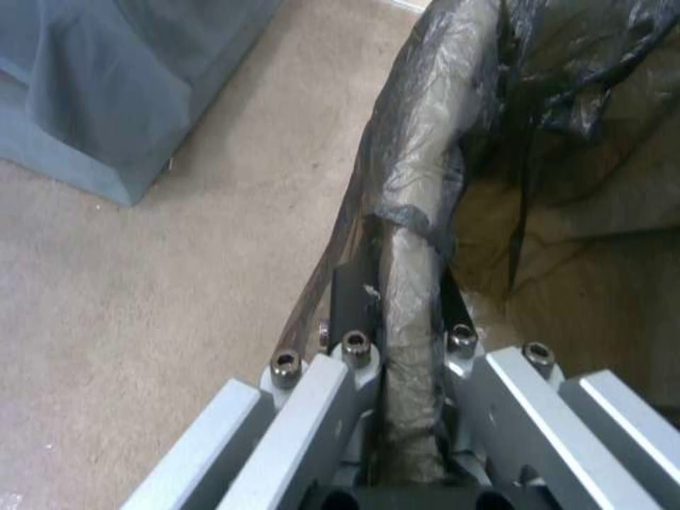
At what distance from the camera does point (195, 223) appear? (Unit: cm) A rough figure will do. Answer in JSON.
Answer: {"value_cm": 59}
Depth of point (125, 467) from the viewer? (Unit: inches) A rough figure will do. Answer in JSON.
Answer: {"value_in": 16}
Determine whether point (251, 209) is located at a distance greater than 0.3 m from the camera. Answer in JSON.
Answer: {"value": true}
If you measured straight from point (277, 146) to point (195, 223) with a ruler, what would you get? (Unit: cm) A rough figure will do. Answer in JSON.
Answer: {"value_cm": 20}
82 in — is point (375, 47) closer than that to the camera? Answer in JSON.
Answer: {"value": true}
